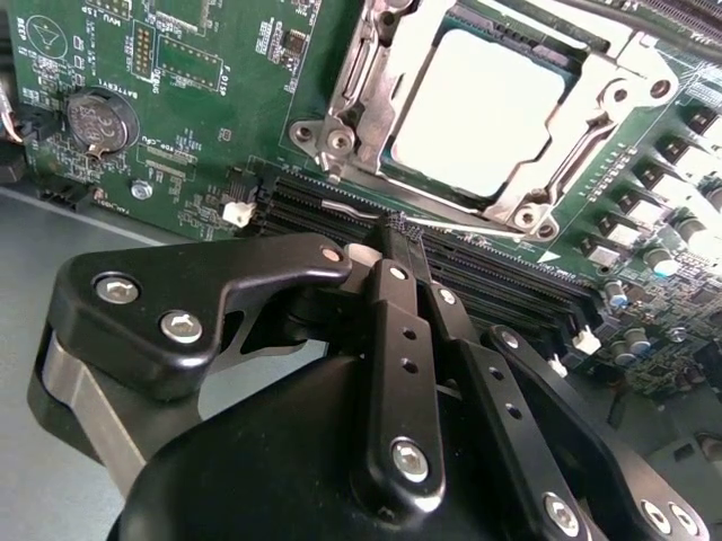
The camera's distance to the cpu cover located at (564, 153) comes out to 139 mm.
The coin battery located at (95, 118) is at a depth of 148 mm.
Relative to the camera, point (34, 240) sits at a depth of 160 mm.
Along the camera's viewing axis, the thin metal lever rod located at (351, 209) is 164 mm out.
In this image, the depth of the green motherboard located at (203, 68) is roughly 140 mm.
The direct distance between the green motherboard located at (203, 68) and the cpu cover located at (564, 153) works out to 117 mm.
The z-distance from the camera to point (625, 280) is 176 mm.
